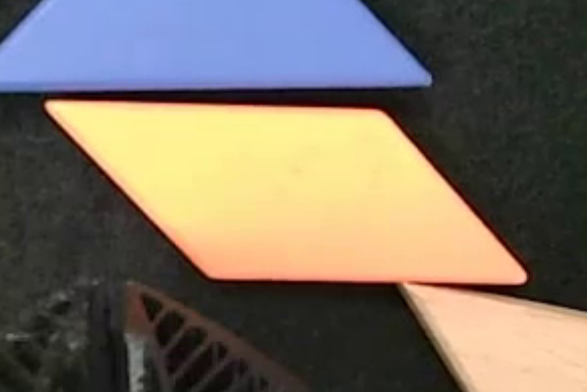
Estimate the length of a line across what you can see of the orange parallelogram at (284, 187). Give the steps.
Physical size ≈ 2.6 cm
Edges: (282, 279), (287, 105)
Apparent size = √((287 − 282)² + (279 − 105)²) = 174 px
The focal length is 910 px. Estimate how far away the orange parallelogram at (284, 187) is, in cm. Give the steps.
Depth = focal length × physical size / apparent size = 910 × 2.6 / 174 = 13.6 cm
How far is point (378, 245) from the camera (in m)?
0.14
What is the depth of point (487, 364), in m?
0.14
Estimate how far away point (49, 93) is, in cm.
13.8
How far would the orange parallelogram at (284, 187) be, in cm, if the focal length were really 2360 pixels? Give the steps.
Depth = focal length × physical size / apparent size = 2360 × 2.6 / 174 = 35.3 cm
